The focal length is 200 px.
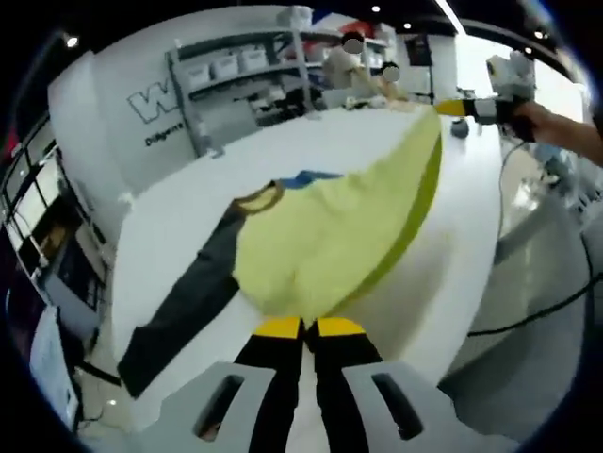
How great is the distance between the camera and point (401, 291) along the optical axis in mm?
169

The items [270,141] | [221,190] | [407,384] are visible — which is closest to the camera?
[407,384]

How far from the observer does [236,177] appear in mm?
349

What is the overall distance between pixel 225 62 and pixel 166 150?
610 millimetres

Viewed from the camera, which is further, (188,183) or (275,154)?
(275,154)

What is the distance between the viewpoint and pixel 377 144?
51.5cm

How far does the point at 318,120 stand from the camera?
0.766 meters

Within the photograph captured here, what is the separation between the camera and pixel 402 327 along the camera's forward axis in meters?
0.141

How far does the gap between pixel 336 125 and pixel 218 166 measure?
490 millimetres

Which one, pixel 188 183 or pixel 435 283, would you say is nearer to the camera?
pixel 435 283

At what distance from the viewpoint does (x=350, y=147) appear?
481 millimetres

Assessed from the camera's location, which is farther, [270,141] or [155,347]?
[270,141]

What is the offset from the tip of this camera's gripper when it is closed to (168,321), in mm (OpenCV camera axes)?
(-125, 36, 13)

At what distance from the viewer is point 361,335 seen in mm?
81

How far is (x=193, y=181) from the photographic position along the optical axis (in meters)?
0.346

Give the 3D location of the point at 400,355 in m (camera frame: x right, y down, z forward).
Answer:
(0.075, 0.102, 0.123)

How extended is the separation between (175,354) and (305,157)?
0.416m

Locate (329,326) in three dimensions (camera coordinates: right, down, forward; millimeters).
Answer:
(12, 50, 92)

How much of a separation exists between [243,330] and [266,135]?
575 millimetres

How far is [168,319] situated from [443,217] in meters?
0.377

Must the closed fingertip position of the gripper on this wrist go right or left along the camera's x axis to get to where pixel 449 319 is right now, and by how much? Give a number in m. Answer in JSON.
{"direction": "right", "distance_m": 0.141}

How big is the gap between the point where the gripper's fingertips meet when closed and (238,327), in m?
0.065

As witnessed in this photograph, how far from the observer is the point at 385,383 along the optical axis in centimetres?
4.9

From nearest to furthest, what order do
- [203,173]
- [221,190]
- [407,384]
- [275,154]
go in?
[407,384]
[221,190]
[203,173]
[275,154]

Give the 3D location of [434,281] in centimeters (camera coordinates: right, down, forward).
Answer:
(13.6, 5.8, 17.6)

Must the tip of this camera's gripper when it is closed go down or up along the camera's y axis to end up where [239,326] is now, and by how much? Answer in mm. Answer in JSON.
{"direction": "down", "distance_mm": 31}

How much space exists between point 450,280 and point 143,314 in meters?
0.330
